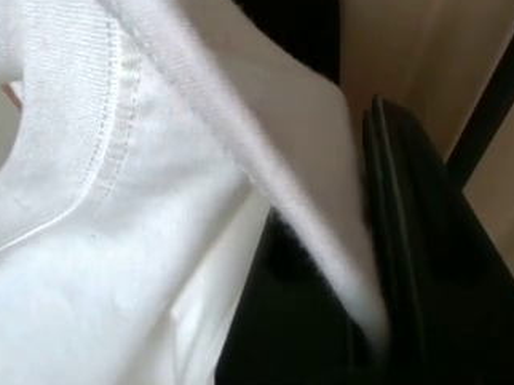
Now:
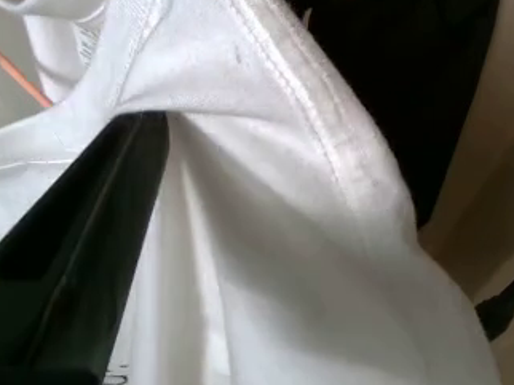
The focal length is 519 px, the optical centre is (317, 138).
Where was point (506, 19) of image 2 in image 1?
[361, 12]
